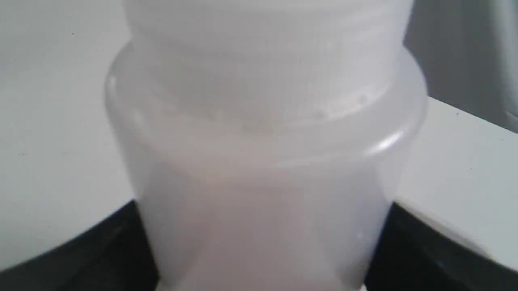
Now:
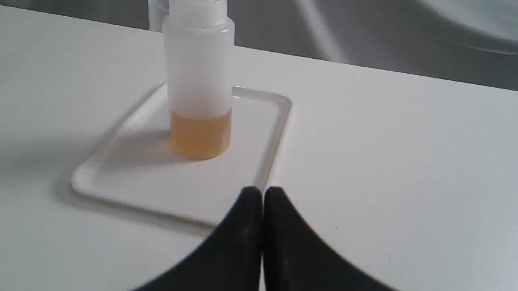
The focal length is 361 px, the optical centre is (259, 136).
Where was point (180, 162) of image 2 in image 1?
out of view
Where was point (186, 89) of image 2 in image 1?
out of view
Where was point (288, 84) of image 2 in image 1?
[485, 212]
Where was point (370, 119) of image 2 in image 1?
out of view
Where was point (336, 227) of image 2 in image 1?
out of view
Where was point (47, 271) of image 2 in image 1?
out of view
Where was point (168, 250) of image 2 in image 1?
out of view
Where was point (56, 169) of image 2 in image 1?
out of view
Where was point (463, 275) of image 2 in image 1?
out of view
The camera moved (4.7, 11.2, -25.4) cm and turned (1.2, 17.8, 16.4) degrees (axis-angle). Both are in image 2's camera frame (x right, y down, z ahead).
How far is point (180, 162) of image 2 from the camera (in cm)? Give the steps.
In image 1: out of view, so can't triangulate
Depth ~ 40.1 cm
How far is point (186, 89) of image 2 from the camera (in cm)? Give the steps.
In image 1: out of view, so can't triangulate
Depth ~ 36.1 cm
